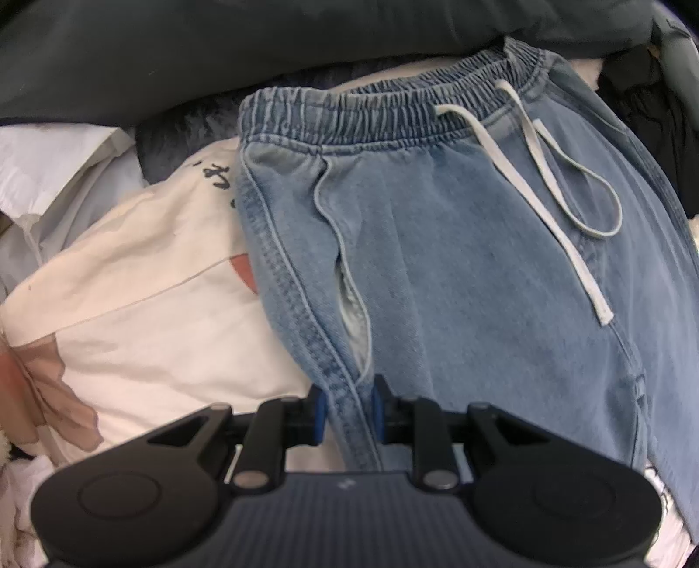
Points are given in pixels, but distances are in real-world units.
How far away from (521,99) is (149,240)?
348mm

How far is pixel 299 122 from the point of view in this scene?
0.187 metres

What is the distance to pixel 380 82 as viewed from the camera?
23.2 centimetres

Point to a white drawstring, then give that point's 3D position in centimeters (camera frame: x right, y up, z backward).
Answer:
(531, 195), at (15.0, 8.5, -22.2)

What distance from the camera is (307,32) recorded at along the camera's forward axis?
181mm

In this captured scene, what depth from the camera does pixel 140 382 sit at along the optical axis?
0.542 ft

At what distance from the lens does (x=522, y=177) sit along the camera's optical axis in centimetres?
22.5

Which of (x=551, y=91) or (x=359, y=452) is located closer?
(x=359, y=452)

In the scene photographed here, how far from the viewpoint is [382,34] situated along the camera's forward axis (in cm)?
20.8

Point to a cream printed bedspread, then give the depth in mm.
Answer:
(130, 306), 171 mm

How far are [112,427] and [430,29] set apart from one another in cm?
41.4

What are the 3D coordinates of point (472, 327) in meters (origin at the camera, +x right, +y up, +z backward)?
(0.082, -0.019, -0.199)

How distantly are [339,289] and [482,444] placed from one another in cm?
12.1

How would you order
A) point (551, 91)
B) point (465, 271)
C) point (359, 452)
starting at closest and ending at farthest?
point (359, 452) < point (465, 271) < point (551, 91)

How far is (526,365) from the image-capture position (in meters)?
0.191

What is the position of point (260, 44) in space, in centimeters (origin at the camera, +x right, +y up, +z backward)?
(-6.5, 19.0, -17.7)

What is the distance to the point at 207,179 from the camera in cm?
19.2

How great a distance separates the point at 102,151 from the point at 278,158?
153mm

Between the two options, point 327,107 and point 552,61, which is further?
point 552,61
